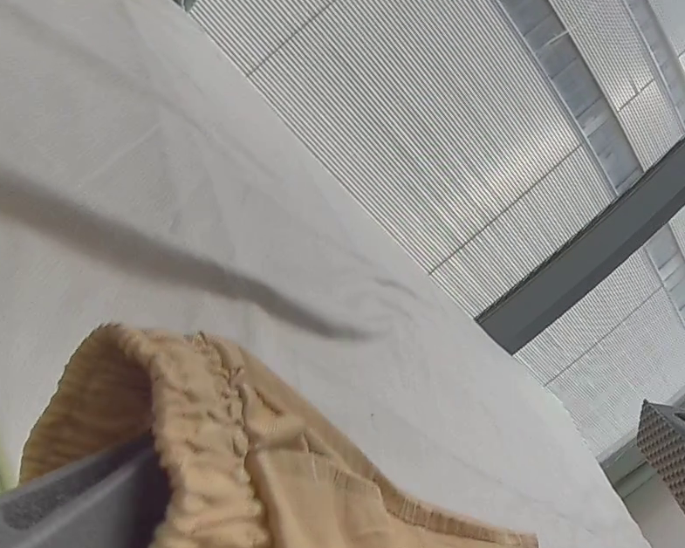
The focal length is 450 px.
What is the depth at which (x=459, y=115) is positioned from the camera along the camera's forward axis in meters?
1.084

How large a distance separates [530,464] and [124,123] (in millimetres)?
702

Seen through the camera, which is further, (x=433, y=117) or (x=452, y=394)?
(x=433, y=117)

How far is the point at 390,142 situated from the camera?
3.593 ft

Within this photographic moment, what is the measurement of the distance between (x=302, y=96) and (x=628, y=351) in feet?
4.735

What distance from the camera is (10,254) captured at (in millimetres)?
190

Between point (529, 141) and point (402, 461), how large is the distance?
41.22 inches

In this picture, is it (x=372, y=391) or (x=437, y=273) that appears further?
(x=437, y=273)

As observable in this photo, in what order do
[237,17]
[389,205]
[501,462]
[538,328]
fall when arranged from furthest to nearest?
[538,328] > [389,205] > [237,17] > [501,462]

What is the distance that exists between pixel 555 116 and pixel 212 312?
115.5 centimetres

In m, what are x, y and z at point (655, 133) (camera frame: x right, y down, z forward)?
(1.009, -0.431, 1.194)

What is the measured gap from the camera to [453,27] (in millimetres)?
962

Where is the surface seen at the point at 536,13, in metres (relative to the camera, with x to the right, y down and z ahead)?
(0.486, -0.662, 0.963)

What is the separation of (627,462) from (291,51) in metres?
1.982

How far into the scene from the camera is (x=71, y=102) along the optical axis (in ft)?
0.960

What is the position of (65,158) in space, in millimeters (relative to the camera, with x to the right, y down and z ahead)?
(-172, -64, 254)

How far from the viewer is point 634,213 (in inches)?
48.81

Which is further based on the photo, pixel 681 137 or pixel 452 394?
pixel 681 137

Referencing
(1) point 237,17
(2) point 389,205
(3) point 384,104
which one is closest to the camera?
(1) point 237,17

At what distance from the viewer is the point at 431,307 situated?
0.895 meters

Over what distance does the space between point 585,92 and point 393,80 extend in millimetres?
576

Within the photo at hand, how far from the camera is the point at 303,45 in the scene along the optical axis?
94.6cm

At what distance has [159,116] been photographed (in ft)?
1.349
